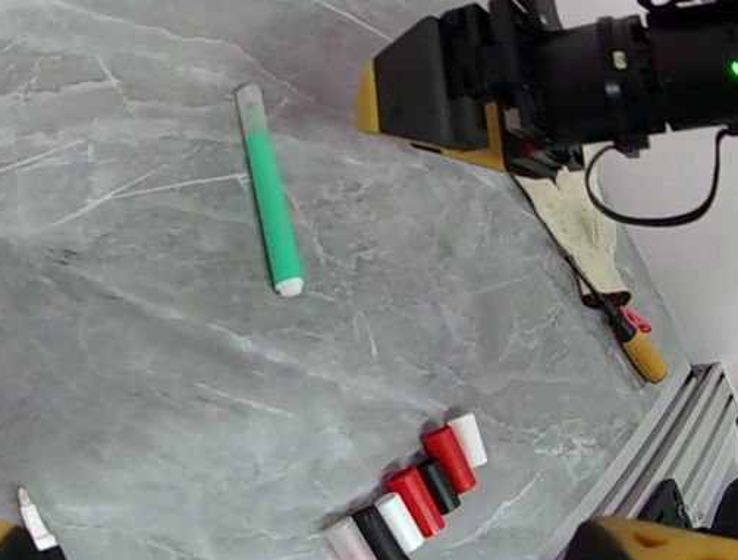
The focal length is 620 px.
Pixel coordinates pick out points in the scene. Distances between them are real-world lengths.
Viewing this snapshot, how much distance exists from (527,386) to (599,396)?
0.086 m

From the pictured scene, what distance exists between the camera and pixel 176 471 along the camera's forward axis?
262mm

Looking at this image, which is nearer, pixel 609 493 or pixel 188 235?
pixel 188 235

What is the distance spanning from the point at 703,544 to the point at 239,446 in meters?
0.238

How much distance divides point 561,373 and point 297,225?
0.226m

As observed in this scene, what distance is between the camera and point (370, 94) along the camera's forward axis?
0.280 m

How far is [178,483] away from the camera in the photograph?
26.0 cm

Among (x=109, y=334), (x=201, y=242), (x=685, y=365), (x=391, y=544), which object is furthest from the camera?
(x=685, y=365)

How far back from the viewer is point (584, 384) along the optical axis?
1.475 ft

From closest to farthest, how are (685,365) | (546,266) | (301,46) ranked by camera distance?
(301,46) → (546,266) → (685,365)

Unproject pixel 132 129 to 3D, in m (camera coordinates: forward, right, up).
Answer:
(0.316, -0.129, 0.083)

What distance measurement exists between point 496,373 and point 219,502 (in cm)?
20.5

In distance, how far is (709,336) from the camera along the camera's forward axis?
611 millimetres

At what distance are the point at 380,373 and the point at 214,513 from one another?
0.411 ft

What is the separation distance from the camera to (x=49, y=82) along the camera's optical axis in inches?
11.62

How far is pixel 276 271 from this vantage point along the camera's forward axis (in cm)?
32.3

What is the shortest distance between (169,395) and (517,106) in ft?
0.664

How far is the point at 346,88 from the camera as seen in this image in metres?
0.427

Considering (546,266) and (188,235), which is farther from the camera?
(546,266)

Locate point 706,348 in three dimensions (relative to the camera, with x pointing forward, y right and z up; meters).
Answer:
(0.616, 0.386, -0.078)

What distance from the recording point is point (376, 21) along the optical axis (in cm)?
48.2

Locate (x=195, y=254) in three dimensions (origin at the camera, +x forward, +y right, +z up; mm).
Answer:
(309, -89, 13)

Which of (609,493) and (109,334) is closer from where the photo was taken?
(109,334)
